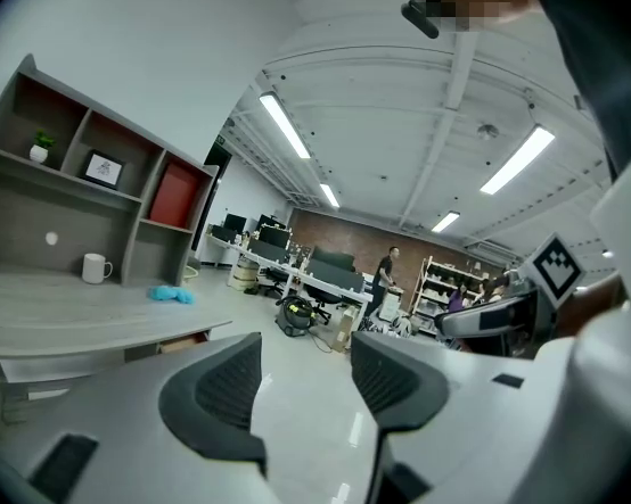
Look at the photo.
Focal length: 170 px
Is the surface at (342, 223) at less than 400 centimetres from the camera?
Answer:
No.
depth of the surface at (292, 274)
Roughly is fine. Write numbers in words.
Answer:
Two hundred fifty-seven centimetres.
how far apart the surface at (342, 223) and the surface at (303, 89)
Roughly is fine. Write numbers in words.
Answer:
Four hundred three centimetres.
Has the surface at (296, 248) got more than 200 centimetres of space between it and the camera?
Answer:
Yes.
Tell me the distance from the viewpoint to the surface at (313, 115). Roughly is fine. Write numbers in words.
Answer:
Two hundred five centimetres.
